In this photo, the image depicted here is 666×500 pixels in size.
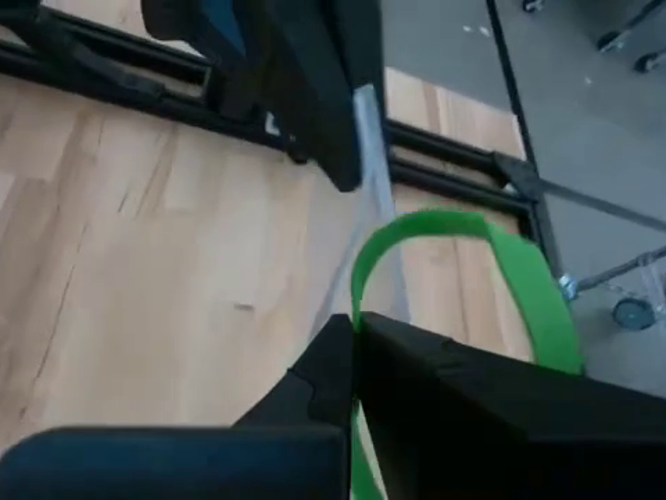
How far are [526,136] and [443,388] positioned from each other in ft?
7.312

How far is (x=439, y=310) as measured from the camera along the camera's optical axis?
1.494 feet

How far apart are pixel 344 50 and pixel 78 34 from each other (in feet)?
1.340

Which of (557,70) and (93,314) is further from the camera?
(557,70)

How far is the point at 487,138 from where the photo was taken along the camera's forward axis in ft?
2.022

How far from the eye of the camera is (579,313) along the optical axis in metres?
1.645

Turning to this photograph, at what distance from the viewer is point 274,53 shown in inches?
4.03

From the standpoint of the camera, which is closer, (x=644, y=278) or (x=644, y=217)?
(x=644, y=278)

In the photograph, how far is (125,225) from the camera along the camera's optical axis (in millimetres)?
359

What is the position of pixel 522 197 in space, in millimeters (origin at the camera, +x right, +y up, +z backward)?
(229, 63, -557)

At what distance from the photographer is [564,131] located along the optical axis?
2.210m

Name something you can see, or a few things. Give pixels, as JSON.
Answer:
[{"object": "green rubber band", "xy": [515, 284]}]

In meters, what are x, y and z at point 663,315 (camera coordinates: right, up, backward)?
(0.870, -0.174, -1.221)

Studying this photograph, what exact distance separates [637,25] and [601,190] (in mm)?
1335

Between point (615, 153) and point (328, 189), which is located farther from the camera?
point (615, 153)

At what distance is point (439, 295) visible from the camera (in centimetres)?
46.5

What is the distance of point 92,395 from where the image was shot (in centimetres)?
29.8
